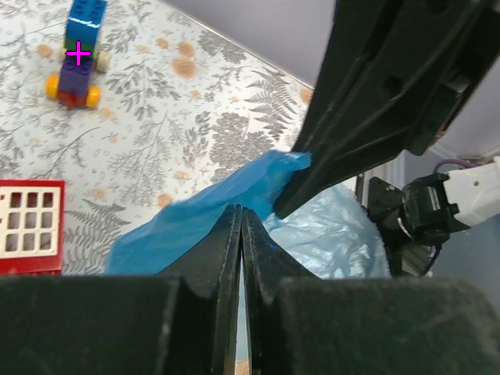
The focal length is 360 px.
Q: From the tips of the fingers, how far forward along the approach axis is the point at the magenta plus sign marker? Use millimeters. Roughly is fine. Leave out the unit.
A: 282
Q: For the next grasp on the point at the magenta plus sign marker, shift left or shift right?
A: left
